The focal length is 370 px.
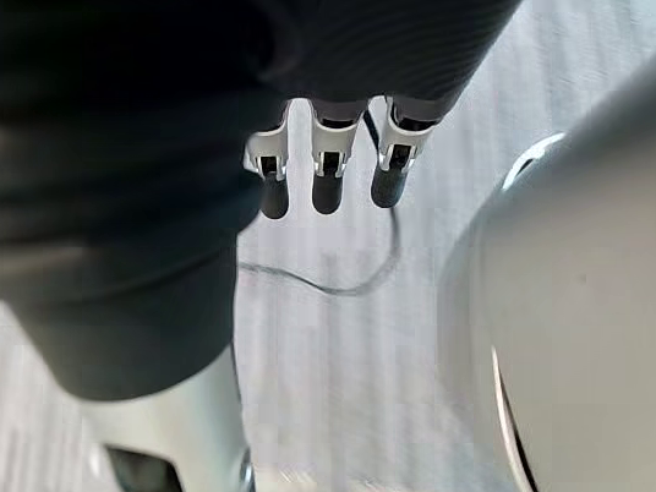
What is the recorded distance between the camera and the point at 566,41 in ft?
1.860

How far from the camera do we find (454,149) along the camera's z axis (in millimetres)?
608

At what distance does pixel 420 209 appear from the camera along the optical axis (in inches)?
24.23

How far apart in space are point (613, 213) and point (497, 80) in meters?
0.538

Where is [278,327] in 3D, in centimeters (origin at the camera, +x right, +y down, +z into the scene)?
(-9.3, 15.2, 68.9)

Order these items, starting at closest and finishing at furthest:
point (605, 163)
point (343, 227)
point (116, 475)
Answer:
point (116, 475)
point (605, 163)
point (343, 227)

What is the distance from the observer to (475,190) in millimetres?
583

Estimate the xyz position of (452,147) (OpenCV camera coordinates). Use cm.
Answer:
(20.0, -15.9, 60.9)

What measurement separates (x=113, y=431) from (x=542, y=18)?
29.43 inches

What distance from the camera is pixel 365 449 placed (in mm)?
585

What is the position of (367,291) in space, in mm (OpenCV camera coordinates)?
(67, 77, 630)

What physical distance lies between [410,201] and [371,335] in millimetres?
232

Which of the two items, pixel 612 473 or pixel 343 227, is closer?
pixel 612 473

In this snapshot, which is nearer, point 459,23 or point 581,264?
point 459,23

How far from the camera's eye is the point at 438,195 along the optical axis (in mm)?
606

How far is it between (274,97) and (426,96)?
0.051 metres

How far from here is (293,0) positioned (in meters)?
0.052

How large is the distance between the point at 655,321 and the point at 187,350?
15.8cm

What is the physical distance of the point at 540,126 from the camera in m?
0.560

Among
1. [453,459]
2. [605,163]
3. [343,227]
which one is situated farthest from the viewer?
[343,227]

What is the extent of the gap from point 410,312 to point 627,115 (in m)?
0.471

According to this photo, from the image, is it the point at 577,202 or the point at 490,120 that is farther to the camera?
the point at 490,120

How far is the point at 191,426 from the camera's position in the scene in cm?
6.5
